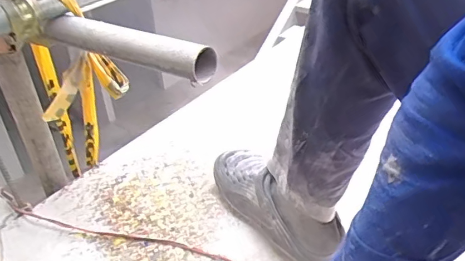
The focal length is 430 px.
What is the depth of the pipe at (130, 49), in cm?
59.9
